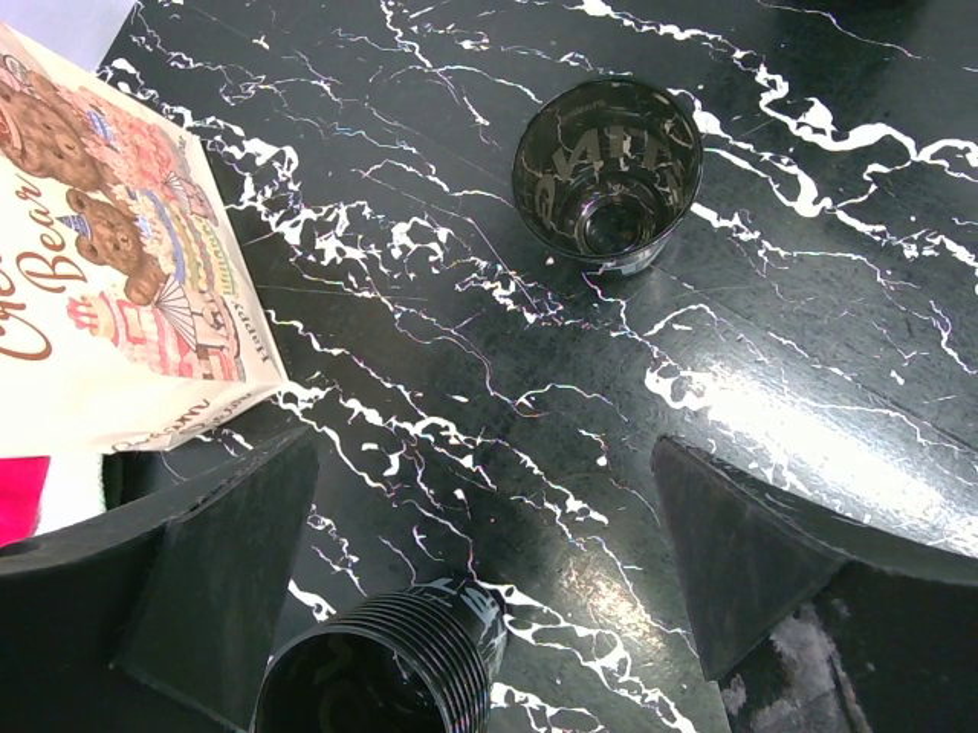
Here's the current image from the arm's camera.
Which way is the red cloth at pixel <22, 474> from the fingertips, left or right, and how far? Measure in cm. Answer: That's 31.7 cm left.
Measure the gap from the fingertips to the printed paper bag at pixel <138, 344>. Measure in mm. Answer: The fingertips are 229 mm from the printed paper bag at pixel <138, 344>.
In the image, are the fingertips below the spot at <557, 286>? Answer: Yes.
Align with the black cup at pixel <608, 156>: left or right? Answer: Looks like right.
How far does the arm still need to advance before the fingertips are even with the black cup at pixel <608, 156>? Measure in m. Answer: About 0.229 m along the axis.
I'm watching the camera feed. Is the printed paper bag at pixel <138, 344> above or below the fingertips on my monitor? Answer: The printed paper bag at pixel <138, 344> appears above the fingertips in the image.
